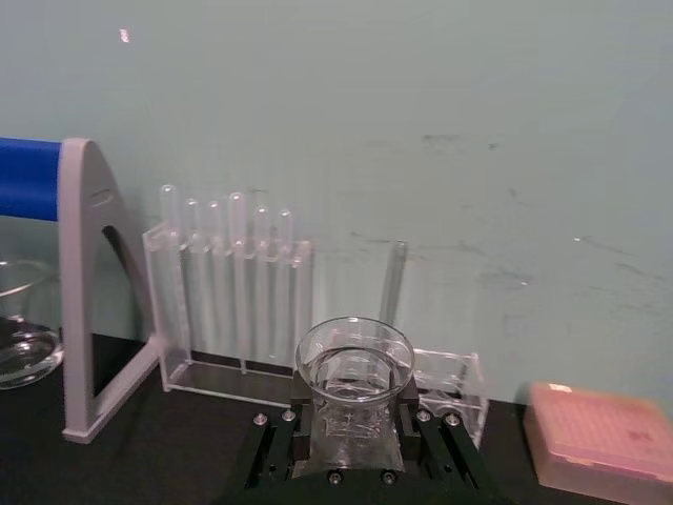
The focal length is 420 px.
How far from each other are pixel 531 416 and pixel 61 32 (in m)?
0.599

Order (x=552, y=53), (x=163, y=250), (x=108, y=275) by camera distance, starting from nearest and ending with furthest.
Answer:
(x=552, y=53) < (x=163, y=250) < (x=108, y=275)

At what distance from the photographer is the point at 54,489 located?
0.344 meters

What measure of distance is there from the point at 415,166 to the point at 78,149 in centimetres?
29.2

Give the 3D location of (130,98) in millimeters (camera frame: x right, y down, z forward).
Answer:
(-205, -156, 414)

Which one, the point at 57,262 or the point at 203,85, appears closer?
the point at 203,85

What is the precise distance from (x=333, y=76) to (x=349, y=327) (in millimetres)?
275

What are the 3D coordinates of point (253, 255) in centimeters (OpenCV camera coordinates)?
(-7.5, 0.2, 38.7)

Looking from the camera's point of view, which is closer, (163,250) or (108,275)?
(163,250)

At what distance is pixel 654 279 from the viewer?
0.385 m

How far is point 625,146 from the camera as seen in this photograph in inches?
13.65

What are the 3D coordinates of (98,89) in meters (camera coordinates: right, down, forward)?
(-0.240, -0.166, 0.417)

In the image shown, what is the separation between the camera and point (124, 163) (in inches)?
17.50

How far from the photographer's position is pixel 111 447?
383mm

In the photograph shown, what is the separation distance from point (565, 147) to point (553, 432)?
9.91 inches

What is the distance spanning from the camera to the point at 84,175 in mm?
347

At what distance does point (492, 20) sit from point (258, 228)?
0.865 ft

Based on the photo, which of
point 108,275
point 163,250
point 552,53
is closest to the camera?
point 552,53

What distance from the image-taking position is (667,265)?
0.378 meters

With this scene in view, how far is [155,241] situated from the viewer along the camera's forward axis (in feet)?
1.284

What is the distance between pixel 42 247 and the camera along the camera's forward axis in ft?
1.680

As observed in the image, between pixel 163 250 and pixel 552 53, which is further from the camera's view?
pixel 163 250

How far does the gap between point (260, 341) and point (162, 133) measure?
25.7 cm
